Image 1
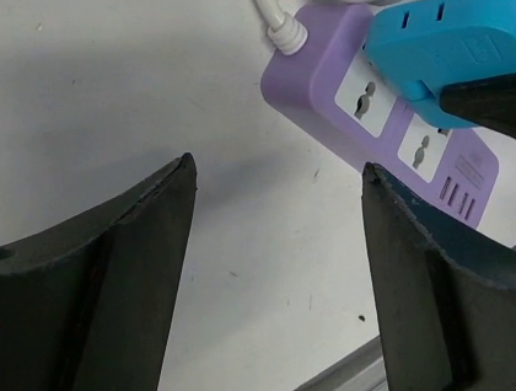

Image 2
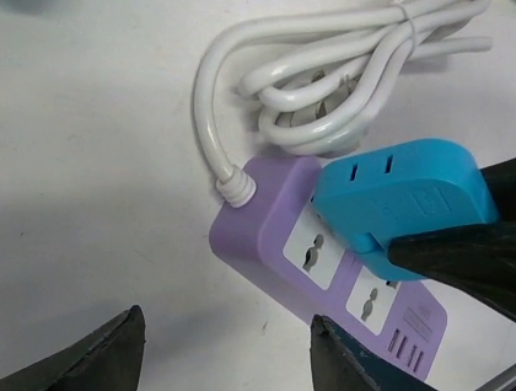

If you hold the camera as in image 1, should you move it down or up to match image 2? up
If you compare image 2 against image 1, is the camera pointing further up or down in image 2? up
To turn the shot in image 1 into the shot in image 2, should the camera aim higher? yes
